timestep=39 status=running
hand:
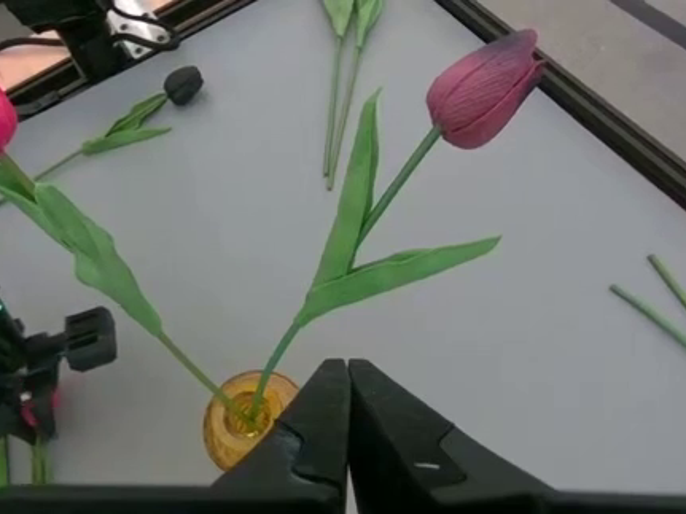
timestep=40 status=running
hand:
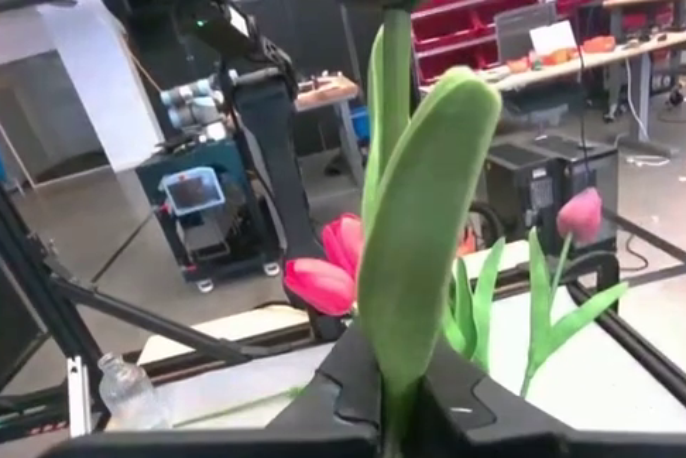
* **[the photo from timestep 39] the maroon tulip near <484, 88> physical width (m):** 0.029
